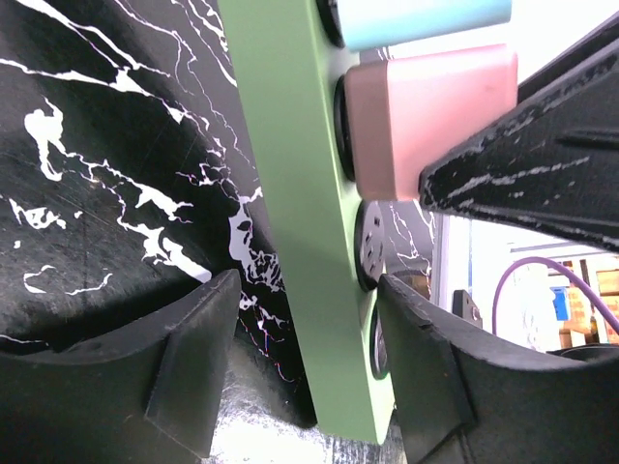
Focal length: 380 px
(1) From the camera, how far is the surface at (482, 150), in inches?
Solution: That's 3.7 inches.
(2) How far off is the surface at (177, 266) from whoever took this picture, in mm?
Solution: Maybe 136 millimetres.
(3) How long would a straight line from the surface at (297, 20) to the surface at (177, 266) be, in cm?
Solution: My estimate is 9.0 centimetres.
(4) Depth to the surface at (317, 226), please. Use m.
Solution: The surface at (317, 226) sits about 0.125 metres away.
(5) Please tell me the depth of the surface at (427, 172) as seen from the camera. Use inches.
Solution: 4.1 inches.
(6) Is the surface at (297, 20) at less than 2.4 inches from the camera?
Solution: Nope
